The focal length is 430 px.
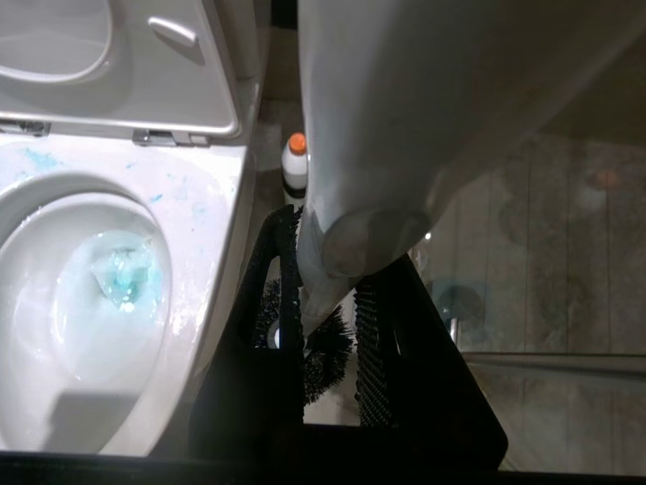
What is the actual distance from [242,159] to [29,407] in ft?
1.473

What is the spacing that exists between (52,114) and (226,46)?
0.238 metres

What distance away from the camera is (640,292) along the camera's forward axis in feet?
3.102

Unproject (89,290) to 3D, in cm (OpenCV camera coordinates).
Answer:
(-37.2, 7.6, 66.0)

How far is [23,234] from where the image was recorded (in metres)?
0.585

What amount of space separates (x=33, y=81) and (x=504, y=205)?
886 mm

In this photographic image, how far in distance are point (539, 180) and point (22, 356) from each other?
1037 mm

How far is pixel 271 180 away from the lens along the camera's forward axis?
3.247ft

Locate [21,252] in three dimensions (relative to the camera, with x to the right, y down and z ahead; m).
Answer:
(-0.439, 0.014, 0.593)

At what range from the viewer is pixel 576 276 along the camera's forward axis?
3.106 ft

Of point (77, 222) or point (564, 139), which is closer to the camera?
point (77, 222)

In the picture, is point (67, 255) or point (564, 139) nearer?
point (67, 255)

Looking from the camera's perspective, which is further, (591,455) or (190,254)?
(591,455)

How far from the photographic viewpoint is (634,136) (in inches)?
39.34

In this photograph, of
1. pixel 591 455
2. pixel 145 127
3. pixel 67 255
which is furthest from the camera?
pixel 591 455

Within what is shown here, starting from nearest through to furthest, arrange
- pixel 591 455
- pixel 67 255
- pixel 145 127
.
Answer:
pixel 145 127 → pixel 67 255 → pixel 591 455

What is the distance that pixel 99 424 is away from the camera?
1.861 ft

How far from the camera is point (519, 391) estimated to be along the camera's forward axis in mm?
885

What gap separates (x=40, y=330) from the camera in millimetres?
614

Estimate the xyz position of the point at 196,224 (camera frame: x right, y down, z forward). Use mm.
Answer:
(-157, -23, 530)

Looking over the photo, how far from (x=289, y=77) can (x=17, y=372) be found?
0.749m

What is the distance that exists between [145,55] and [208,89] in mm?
70

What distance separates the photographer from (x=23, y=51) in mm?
425
